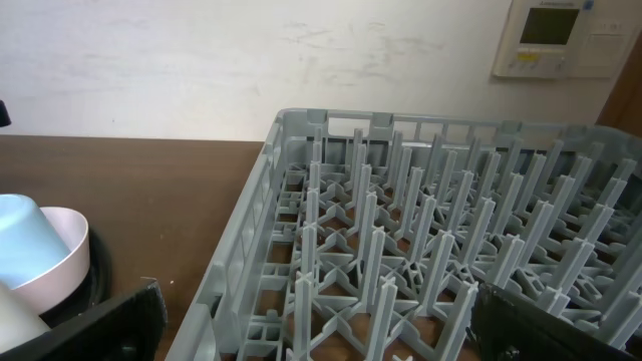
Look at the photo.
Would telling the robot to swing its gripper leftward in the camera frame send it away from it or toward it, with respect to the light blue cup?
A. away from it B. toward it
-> B
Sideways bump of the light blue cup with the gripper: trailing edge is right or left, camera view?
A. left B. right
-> B
